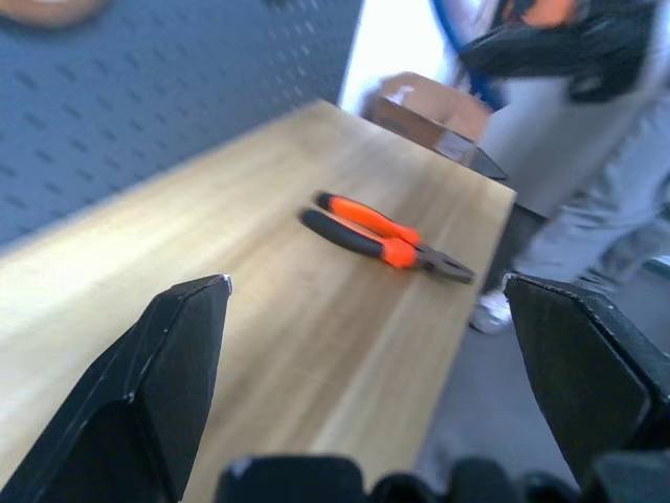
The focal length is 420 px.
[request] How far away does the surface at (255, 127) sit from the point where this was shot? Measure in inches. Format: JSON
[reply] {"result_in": 18.1}
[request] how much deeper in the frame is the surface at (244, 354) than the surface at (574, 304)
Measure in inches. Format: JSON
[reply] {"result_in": 7.1}
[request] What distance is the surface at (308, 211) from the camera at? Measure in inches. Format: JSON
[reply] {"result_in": 14.3}
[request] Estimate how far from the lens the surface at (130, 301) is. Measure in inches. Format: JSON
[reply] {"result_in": 10.5}
